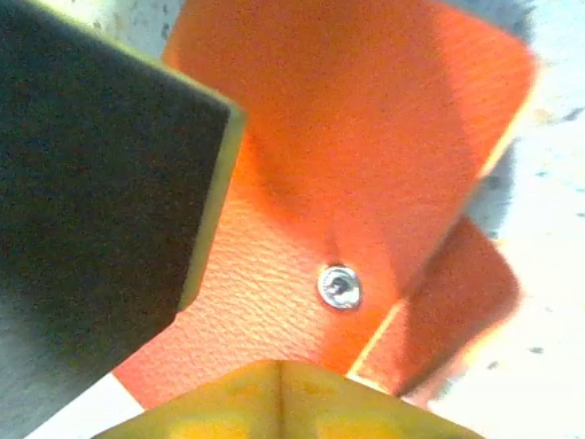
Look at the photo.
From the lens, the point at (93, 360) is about 7.0 cm away.
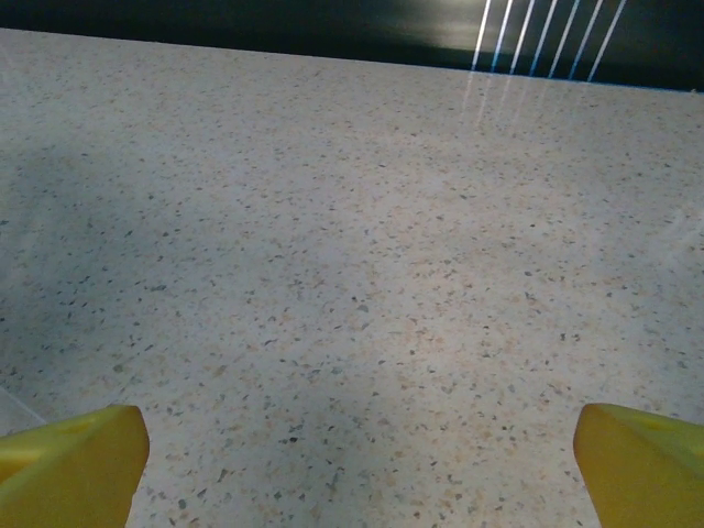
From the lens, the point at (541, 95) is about 36.5 cm away.
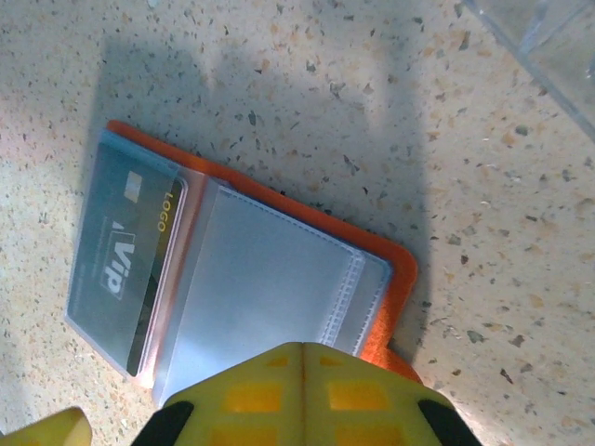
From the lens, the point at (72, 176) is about 18.1 cm away.
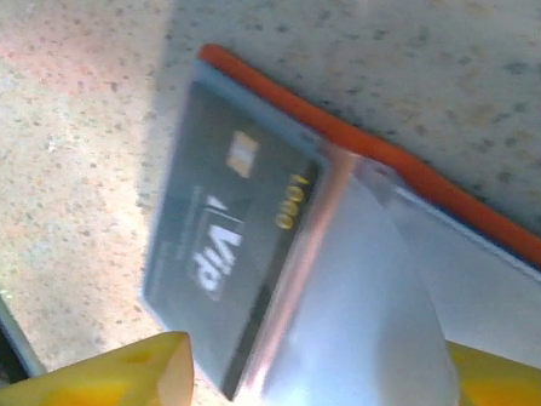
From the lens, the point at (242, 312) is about 14.0 cm away.
